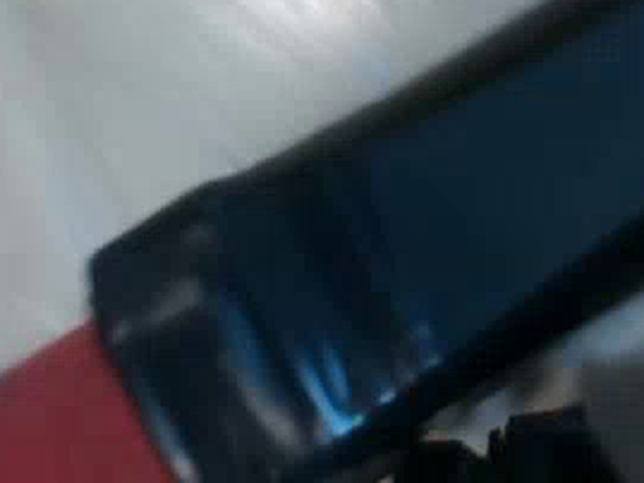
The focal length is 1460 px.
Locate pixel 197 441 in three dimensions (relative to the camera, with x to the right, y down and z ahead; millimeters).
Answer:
(-9, 15, 114)

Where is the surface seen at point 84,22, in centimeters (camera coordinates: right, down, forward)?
(-2.3, -2.2, 15.0)

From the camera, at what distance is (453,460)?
0.108m

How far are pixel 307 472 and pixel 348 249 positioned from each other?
1.8cm

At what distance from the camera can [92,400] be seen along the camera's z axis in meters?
0.125

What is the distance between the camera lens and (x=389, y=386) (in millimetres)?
110

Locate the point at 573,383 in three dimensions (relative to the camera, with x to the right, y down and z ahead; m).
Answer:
(0.022, 0.013, 0.127)

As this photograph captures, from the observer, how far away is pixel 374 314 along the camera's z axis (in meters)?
0.109

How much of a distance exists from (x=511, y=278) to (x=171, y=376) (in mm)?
27

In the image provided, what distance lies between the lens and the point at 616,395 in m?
0.125

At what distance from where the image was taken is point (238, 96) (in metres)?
0.141

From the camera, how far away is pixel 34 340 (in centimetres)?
16.1

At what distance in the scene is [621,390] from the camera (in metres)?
0.125

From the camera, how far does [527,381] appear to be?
12.9cm

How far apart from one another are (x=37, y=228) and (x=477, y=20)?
0.187 ft

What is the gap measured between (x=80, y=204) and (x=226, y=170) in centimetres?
1.9

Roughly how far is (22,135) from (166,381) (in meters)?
0.053
